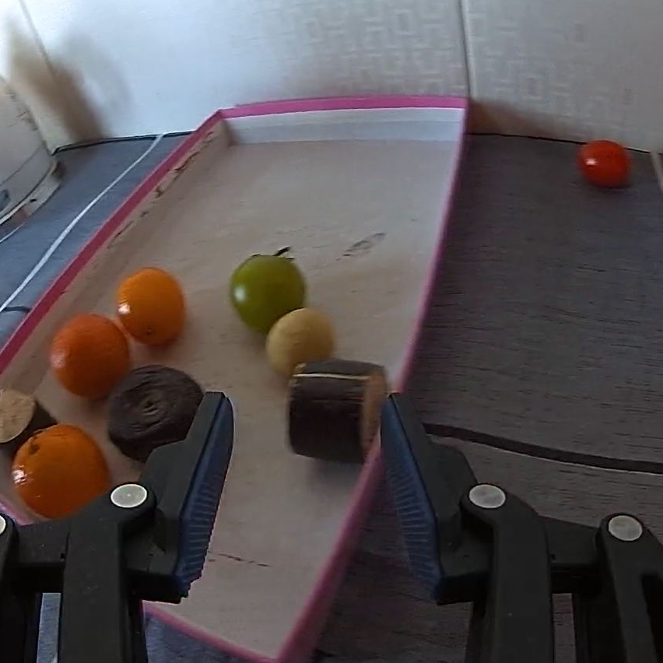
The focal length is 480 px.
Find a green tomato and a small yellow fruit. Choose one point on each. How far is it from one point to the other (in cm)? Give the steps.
Green tomato: pixel (268, 286), depth ~ 19.7 cm
Small yellow fruit: pixel (303, 336), depth ~ 18.0 cm
Offset across the image ~ 2.3 cm
Depth offset = 19.7 - 18.0 = 1.7 cm
Straight-line distance = sqrt(offset across the image**2 + depth offset**2) = sqrt(2.3**2 + 1.7**2) = 2.9 cm
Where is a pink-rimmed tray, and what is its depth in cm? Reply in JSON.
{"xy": [346, 185], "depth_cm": 28.1}
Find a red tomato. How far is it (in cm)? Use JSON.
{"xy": [601, 160], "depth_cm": 21.6}
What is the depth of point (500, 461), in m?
0.14
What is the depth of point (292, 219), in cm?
27.0
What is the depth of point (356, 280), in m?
0.22
